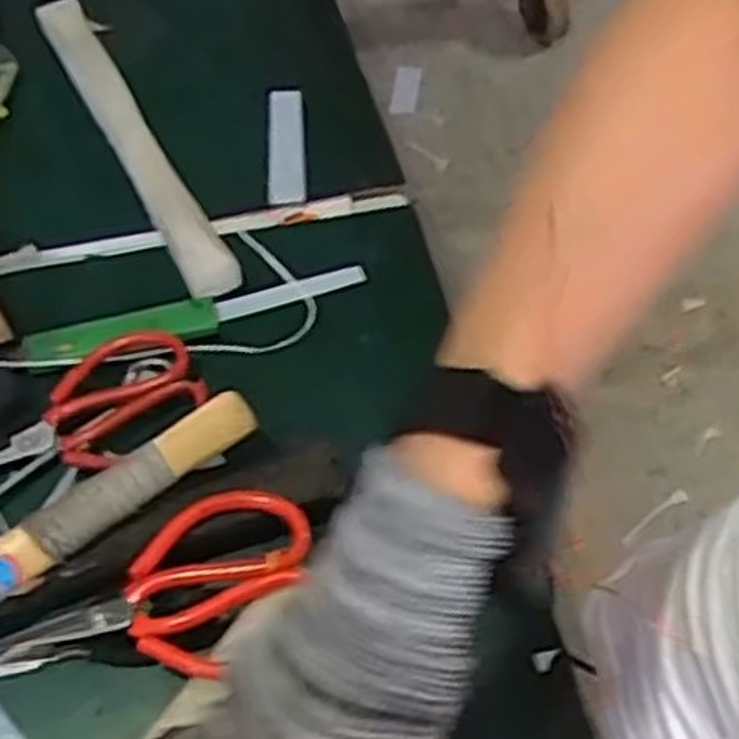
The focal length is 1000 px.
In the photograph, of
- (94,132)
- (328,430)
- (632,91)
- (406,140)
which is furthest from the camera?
(406,140)

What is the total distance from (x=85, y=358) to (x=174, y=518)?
5.05 inches

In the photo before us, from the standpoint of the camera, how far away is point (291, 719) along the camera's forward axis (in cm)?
28.6

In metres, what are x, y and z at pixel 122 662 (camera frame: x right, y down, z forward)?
(-0.127, 0.151, 0.508)

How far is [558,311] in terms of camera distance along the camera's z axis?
1.022ft

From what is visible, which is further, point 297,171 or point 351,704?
point 297,171

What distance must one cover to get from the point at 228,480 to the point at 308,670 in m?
0.254

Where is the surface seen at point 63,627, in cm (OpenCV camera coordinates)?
(-15.2, 12.9, 49.2)

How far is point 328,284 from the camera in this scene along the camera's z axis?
631mm

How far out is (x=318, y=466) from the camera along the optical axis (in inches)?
21.10

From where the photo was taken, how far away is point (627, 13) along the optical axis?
1.076 ft

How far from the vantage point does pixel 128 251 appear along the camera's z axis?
0.643 meters

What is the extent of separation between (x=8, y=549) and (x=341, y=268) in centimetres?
26.9

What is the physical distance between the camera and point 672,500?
1339 mm

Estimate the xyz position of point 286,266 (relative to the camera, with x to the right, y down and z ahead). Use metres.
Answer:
(-0.053, -0.065, 0.637)

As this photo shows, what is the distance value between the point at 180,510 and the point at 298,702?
9.76 inches

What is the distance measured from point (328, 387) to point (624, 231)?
301 mm

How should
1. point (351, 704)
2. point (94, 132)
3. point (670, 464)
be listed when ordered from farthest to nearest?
point (670, 464), point (94, 132), point (351, 704)

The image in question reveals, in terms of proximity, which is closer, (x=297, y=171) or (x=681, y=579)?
(x=681, y=579)

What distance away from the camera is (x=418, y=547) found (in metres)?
0.291

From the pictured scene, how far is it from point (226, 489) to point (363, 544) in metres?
0.239

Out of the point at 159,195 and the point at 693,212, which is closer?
the point at 693,212

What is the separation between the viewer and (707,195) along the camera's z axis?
0.330m
